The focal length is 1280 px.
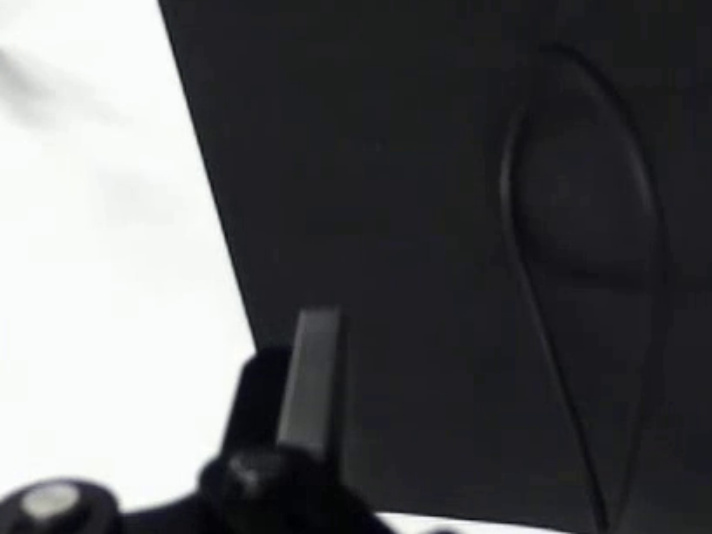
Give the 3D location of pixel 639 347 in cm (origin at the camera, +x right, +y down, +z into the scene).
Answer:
(6.8, 1.9, 29.9)

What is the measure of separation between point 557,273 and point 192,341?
0.11 metres

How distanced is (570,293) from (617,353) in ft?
0.07

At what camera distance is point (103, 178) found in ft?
1.08

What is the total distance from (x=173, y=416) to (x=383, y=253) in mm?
101

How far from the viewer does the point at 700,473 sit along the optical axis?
0.32 meters

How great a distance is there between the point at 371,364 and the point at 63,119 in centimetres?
10.1

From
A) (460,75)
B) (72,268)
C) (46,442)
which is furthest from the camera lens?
(46,442)

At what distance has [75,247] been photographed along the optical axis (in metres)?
0.35

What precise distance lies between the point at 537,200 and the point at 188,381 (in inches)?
5.04

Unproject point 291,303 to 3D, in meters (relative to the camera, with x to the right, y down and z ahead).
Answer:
(-0.016, 0.009, 0.329)

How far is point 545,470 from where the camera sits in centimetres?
33.3

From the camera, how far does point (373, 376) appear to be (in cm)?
33.4

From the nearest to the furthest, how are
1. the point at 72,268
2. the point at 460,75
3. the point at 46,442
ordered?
the point at 460,75 → the point at 72,268 → the point at 46,442

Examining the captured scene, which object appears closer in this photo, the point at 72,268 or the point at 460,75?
the point at 460,75

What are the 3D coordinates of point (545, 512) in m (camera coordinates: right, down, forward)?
(0.052, 0.066, 0.342)

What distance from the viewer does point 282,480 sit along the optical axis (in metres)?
0.12

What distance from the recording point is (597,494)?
329 mm

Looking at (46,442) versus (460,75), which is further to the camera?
(46,442)

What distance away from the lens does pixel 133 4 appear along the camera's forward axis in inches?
11.62

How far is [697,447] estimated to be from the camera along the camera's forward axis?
31.1cm
